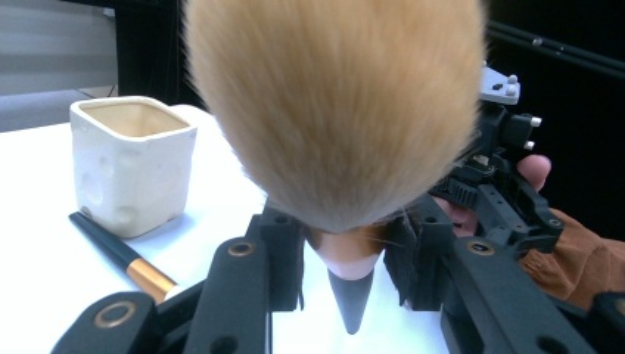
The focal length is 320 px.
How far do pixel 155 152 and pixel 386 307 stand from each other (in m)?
0.27

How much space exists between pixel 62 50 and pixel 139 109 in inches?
53.57

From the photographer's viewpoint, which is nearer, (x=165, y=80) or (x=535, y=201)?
(x=535, y=201)

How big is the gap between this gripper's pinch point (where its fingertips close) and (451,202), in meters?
0.15

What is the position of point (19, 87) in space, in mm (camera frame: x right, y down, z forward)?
(-1137, -348, 1234)

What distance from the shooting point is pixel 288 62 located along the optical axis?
0.05 m

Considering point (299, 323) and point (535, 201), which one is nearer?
point (535, 201)

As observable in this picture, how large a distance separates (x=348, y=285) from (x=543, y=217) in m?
0.14

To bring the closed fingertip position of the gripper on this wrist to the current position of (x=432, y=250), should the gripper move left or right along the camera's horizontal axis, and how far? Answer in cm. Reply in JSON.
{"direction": "right", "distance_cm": 1.9}

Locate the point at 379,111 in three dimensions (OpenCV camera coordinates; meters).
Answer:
(0.011, -0.011, 0.051)

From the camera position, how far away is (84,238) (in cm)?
28.8

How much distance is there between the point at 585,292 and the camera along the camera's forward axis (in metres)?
0.27

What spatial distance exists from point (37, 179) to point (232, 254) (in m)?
0.38

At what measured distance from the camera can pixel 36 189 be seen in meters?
0.32

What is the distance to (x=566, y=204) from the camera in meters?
0.98

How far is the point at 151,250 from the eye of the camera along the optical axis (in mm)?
300

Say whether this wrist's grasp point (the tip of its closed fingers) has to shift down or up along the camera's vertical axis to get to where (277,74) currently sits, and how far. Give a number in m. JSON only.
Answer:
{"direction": "up", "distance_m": 0.023}

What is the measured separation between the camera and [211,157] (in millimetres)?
482

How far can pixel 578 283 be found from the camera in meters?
0.28

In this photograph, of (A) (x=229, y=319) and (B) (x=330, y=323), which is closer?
(A) (x=229, y=319)

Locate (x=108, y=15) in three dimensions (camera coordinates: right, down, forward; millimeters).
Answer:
(-890, -704, 1379)

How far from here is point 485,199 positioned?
201 mm

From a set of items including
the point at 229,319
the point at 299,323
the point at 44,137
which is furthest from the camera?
the point at 44,137

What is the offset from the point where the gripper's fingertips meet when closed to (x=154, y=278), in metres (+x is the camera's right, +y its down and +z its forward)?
(-0.137, 0.073, 0.142)

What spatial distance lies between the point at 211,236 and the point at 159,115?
0.444 ft

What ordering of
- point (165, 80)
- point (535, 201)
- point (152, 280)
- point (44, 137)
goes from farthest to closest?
point (165, 80) → point (44, 137) → point (152, 280) → point (535, 201)

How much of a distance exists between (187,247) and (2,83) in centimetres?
141.2
